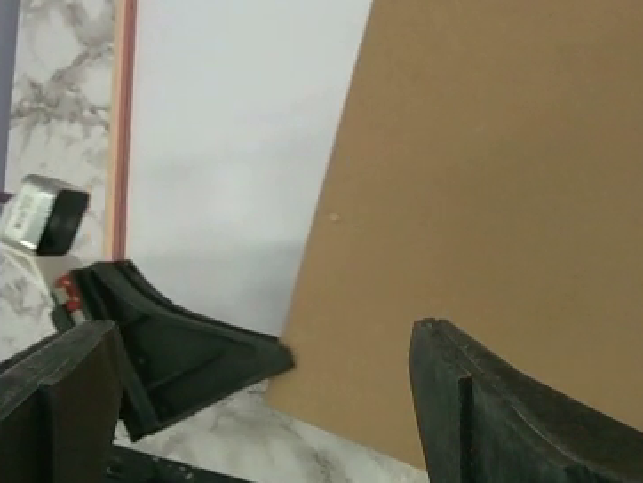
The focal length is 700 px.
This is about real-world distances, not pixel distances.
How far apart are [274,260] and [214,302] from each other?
0.073 m

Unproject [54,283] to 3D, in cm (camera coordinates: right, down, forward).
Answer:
(-14.6, 2.3, 37.5)

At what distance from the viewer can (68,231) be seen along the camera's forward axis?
0.391m

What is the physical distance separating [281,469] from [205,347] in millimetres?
170

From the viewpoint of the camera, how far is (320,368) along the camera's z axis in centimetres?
37.5

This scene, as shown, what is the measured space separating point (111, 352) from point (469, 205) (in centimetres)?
22.9

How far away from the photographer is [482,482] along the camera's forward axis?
0.099 meters

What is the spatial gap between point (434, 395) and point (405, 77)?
0.829 ft

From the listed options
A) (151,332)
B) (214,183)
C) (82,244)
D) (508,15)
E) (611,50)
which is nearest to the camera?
(611,50)

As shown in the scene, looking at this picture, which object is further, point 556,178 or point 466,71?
point 466,71

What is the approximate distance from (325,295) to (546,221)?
12.1 cm

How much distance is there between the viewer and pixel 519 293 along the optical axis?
12.55 inches

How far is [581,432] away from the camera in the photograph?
0.086 meters

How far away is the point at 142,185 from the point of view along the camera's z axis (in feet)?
2.112

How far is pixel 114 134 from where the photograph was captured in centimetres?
66.1

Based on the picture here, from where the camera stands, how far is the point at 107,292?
0.377m

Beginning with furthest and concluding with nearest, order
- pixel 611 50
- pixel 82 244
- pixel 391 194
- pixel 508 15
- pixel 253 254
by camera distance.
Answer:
pixel 82 244, pixel 253 254, pixel 391 194, pixel 508 15, pixel 611 50

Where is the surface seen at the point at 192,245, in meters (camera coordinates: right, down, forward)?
(-0.110, 0.004, 0.590)

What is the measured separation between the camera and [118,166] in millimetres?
657

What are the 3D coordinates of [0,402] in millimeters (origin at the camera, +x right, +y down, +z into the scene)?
(-45, 22, 95)

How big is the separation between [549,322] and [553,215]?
0.047m

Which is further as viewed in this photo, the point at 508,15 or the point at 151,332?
the point at 151,332
